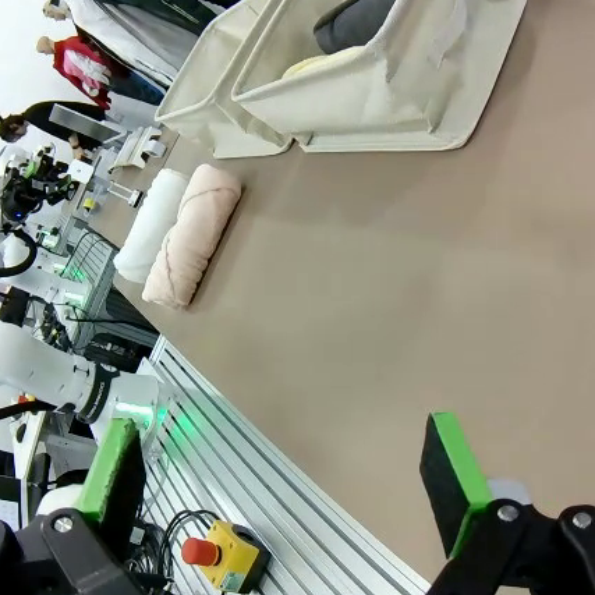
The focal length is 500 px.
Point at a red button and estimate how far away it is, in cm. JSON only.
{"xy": [197, 552], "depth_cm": 59.5}
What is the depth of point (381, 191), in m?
0.478
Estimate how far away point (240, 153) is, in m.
0.763
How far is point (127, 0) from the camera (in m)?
1.431
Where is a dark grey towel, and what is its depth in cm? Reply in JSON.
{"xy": [351, 24], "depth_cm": 48.2}
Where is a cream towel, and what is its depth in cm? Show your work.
Position in the image: (212, 194)
Edge pixels: (163, 303), (222, 171)
Size in the image = √((222 − 163)² + (303 − 171)²) = 145 px
Actual size ≈ 20.9 cm
Distance from the camera = focal length × actual size ÷ size in the image = 500 × 20.9 ÷ 145 = 72.1 cm
